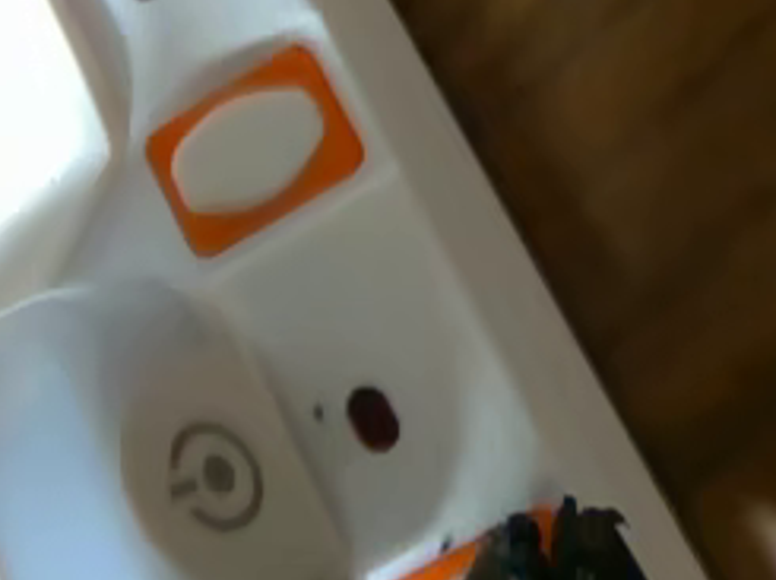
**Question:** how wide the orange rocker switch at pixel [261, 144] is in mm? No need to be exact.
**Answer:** Just about 15 millimetres.

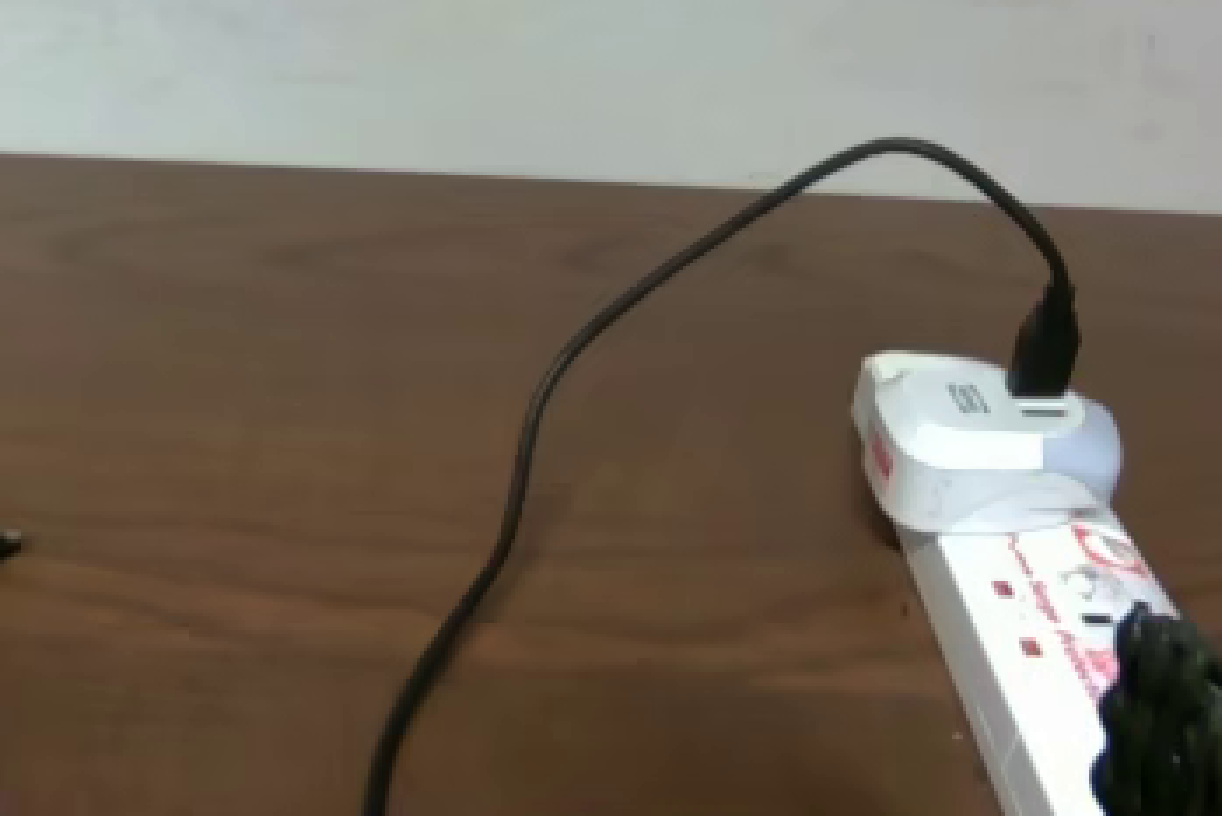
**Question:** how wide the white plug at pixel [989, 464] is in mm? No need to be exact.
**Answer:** Just about 51 millimetres.

